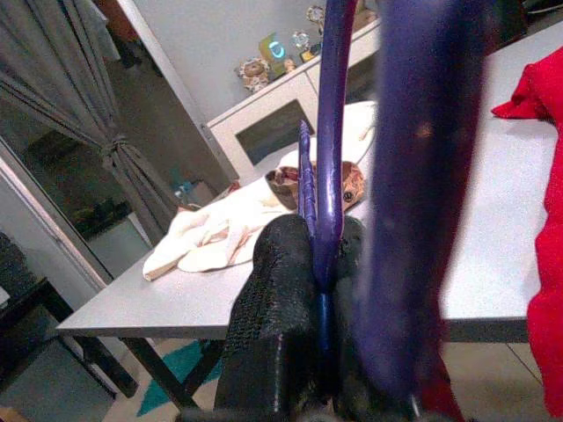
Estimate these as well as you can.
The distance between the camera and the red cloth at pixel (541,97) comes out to 31.6 cm.
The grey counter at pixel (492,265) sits 20.8 cm from the camera.
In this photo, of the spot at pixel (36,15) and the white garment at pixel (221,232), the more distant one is the spot at pixel (36,15).
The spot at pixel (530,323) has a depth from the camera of 16.1 cm.
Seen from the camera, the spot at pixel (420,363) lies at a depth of 6.1 cm.
